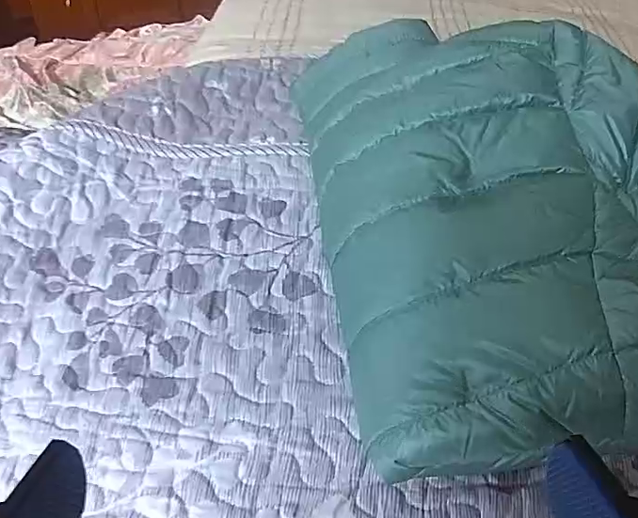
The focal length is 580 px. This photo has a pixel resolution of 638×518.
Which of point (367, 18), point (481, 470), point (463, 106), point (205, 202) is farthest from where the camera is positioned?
point (367, 18)

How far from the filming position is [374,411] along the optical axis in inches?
9.54

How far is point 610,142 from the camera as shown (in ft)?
0.93

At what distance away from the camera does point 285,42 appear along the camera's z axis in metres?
0.58

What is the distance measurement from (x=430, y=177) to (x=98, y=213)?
25.5 centimetres

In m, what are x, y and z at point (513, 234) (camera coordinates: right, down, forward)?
(0.088, -0.011, 0.251)

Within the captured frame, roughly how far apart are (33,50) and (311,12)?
37.62 inches

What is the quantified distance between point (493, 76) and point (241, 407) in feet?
0.78

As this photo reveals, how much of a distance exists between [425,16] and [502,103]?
0.38m

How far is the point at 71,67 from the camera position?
115.4cm

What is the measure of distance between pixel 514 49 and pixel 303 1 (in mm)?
405

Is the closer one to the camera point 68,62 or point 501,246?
point 501,246

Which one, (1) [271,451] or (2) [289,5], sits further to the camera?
(2) [289,5]

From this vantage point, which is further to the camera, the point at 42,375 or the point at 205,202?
the point at 205,202

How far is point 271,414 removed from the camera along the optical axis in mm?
303

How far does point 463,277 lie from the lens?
24.6cm

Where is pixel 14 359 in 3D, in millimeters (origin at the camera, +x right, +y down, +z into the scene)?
(-194, 63, 328)

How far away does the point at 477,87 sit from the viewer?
31.3 centimetres

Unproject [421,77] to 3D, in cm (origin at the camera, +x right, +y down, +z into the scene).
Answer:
(6.3, -11.3, 34.3)

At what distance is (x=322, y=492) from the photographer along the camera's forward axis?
0.27 m

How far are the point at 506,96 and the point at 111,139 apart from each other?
0.979ft

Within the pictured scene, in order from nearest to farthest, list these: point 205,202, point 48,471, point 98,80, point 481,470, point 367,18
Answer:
point 48,471
point 481,470
point 205,202
point 367,18
point 98,80

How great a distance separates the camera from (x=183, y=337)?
13.24 inches
